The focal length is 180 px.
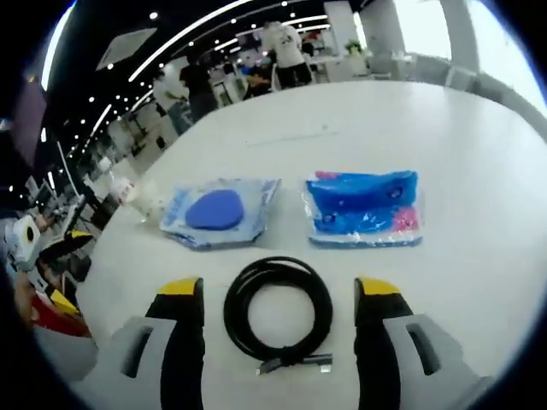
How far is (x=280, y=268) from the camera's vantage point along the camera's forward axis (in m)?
0.171

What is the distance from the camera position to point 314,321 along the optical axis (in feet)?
0.422

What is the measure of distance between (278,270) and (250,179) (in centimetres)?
16.5

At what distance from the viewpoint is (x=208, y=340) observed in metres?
0.140

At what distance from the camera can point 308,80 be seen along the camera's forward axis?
2109 mm

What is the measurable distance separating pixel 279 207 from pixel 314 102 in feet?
1.500

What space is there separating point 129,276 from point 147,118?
217.02 inches

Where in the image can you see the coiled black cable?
(278,312)

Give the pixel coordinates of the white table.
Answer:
(479,171)

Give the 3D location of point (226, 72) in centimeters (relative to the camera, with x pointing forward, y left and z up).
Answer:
(279.0, 98.0, 254.7)

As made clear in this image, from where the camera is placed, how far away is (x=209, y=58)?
239.7cm

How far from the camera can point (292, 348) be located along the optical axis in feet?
0.367

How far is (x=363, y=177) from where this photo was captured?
19.1 cm

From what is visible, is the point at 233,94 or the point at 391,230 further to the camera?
the point at 233,94

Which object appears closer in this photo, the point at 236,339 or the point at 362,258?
the point at 236,339

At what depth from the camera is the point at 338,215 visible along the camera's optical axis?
0.193m

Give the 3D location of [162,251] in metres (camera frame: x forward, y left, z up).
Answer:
(0.255, 0.193, -0.084)

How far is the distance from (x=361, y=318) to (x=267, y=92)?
8.047ft
